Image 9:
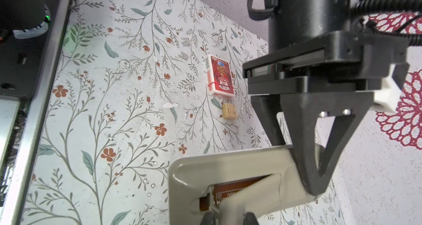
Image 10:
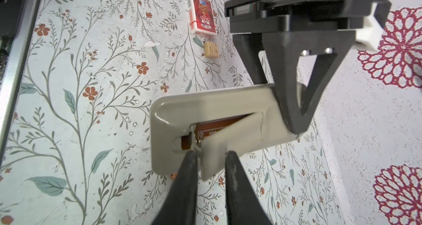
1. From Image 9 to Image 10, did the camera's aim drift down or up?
down
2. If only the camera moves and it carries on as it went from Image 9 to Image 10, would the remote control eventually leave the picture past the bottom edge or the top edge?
the top edge
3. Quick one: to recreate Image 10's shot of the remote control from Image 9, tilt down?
yes
